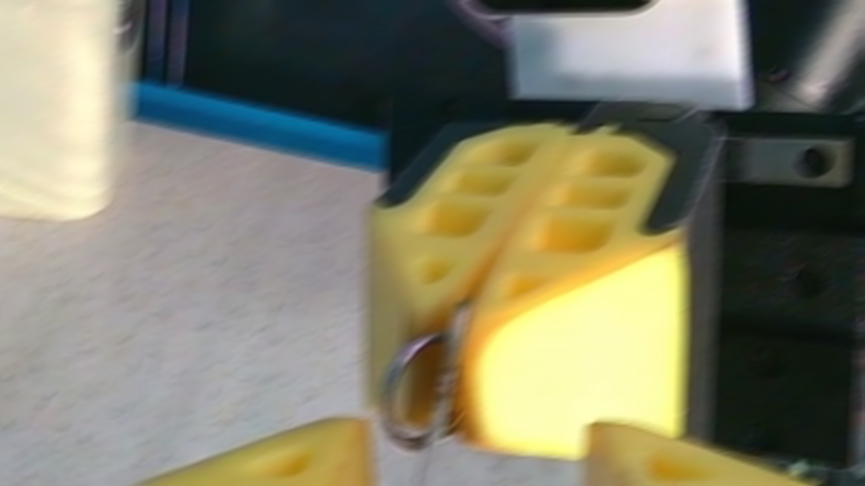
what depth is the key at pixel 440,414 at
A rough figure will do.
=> Roughly 11 cm.
